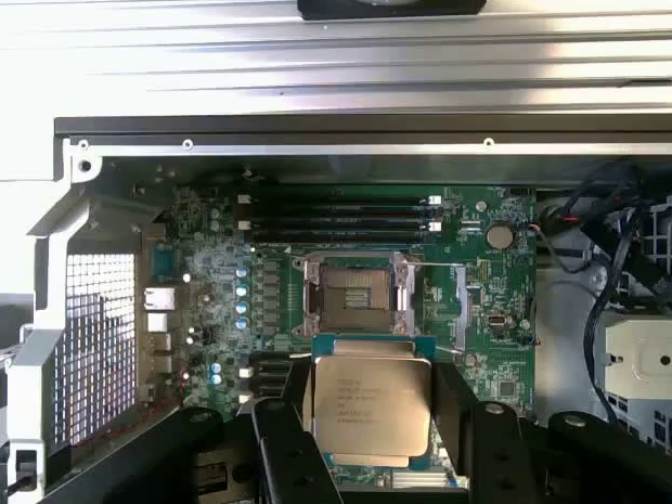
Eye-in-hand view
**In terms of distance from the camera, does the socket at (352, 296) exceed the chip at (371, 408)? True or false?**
true

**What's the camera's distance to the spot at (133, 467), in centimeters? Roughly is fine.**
The camera is 8 cm from the spot at (133, 467).

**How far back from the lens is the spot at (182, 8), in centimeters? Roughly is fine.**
Roughly 37 cm from the viewpoint.

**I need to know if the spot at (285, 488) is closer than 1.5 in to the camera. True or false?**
false

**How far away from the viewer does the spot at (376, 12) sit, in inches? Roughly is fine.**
The spot at (376, 12) sits about 14 in away.

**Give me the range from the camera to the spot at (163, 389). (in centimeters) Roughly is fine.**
Maybe 34 cm.

